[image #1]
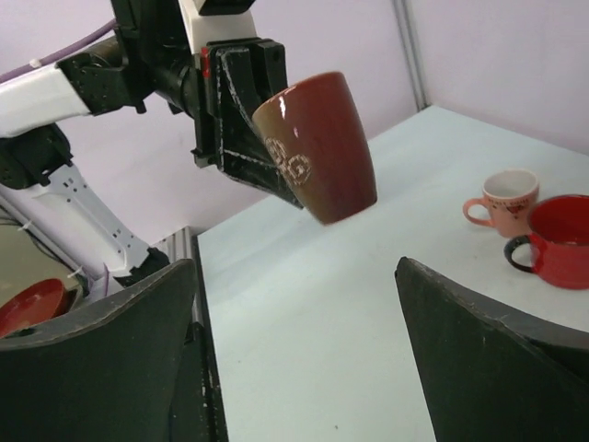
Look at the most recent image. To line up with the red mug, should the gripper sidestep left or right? Right.
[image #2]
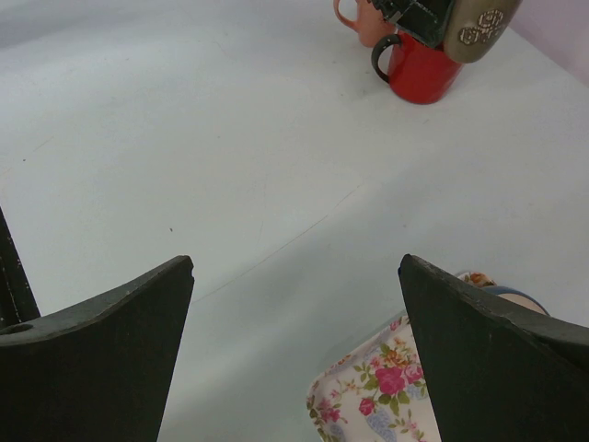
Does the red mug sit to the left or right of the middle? Right.
